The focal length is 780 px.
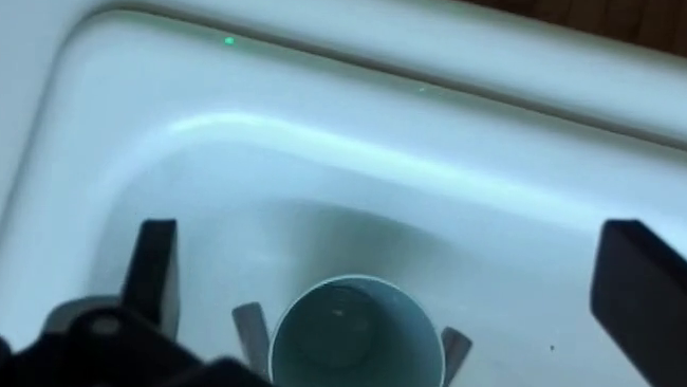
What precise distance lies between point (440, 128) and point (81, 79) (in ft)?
0.528

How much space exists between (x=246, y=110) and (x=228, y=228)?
172mm

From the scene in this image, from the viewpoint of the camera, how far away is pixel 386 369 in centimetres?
48.4

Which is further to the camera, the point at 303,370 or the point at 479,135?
the point at 303,370

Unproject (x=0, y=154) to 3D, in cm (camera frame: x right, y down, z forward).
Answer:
(-16.0, -1.8, 34.5)

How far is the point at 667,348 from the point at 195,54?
0.252 meters

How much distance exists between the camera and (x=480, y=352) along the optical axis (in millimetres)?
523

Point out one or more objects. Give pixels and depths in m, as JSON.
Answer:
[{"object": "cup", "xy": [356, 339], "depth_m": 0.513}]

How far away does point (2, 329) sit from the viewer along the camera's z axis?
0.322 metres

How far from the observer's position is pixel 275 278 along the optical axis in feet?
1.675

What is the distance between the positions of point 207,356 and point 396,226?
0.494 ft

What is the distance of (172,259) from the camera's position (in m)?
0.142

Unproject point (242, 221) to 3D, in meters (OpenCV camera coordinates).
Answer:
(-0.067, 0.018, 0.507)

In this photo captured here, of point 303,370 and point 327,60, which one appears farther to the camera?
point 303,370

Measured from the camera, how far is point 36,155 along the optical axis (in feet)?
1.075

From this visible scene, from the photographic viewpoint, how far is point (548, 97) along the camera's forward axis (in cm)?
36.8

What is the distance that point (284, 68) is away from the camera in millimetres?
351
